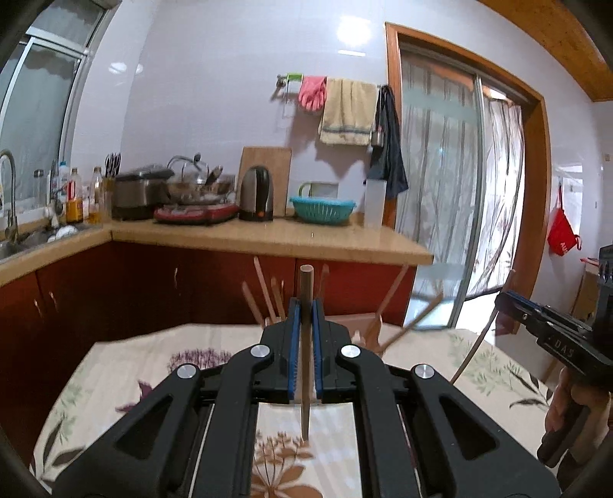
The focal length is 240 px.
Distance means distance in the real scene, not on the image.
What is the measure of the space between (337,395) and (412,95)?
174.7cm

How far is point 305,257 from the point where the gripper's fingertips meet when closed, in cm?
52.6

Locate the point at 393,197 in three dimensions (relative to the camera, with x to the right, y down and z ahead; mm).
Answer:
(421, -240, 1074)

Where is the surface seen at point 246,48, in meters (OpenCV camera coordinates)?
(-0.346, -1.164, 0.979)

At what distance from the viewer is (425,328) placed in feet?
5.051

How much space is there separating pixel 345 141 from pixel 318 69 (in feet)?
1.563

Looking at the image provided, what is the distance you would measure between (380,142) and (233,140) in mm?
751

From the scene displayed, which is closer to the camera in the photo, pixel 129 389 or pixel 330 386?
pixel 330 386

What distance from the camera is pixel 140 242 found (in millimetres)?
665

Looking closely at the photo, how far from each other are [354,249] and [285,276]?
0.215 metres

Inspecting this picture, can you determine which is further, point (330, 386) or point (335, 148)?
point (335, 148)

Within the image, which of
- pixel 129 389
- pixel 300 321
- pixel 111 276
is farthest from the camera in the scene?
pixel 111 276

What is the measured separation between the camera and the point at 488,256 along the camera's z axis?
1.518m

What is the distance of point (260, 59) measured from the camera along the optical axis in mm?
1001

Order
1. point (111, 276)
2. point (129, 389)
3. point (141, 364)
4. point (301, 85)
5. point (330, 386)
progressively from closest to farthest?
point (330, 386), point (129, 389), point (141, 364), point (111, 276), point (301, 85)

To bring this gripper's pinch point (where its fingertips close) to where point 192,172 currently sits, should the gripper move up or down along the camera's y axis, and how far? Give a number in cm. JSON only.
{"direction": "up", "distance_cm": 31.9}

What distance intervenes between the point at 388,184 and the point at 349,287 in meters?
0.614

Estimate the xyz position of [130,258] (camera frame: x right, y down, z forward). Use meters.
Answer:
(-0.644, 0.039, 0.693)

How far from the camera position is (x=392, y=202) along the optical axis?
1.142 metres

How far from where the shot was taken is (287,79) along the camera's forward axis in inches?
38.28

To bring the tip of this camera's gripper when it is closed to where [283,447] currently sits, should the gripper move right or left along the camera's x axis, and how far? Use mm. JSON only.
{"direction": "left", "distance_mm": 32}

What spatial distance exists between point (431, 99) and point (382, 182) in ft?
3.267

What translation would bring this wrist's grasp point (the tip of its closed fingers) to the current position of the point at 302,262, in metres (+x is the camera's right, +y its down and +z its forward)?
(-0.012, 0.007, 0.544)

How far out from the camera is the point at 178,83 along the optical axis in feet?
3.388

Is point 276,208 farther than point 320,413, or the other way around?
point 276,208

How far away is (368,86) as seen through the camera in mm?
959

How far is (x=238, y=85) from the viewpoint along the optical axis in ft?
3.426
